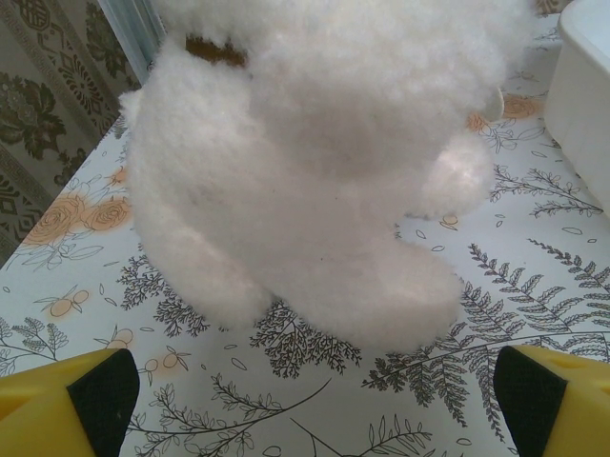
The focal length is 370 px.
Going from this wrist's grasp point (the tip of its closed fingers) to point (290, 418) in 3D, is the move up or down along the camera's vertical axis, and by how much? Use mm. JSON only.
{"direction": "down", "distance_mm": 42}

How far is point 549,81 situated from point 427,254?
208mm

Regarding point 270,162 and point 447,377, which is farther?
point 447,377

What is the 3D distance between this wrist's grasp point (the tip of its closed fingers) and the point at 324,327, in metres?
0.05

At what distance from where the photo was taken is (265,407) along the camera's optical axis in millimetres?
153

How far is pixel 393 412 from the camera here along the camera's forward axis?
145 millimetres

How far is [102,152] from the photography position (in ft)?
0.95

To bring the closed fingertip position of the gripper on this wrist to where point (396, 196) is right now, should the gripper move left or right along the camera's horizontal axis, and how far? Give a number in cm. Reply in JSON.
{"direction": "right", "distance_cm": 2.3}

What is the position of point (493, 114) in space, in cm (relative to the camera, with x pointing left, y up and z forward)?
(-12.5, 7.7, 24.9)

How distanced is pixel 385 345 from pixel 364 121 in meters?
0.10

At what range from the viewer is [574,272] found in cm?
17.1

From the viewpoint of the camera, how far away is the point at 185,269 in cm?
15.4

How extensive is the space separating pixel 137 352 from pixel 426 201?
0.519 ft

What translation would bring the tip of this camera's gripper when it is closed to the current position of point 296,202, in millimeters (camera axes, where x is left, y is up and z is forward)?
(5, 42, 8)

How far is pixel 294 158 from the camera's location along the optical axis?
89 millimetres

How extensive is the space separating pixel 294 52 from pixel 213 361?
14.4 centimetres

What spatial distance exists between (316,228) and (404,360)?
0.08 metres

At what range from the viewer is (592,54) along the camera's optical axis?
0.540 ft

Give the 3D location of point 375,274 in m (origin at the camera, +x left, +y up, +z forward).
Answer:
(-0.023, -0.016, 0.130)

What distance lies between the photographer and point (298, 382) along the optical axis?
157 mm

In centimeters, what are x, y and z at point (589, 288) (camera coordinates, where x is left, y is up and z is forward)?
(-12.7, -2.7, 16.5)

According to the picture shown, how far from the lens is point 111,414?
0.08 meters

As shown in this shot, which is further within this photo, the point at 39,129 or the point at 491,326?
the point at 39,129

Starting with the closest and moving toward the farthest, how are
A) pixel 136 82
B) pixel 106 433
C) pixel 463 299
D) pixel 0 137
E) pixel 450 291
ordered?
pixel 106 433 → pixel 450 291 → pixel 463 299 → pixel 0 137 → pixel 136 82

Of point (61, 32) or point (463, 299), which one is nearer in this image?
point (463, 299)

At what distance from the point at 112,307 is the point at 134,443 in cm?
7.2

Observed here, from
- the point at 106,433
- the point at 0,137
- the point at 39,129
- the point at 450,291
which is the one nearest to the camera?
the point at 106,433
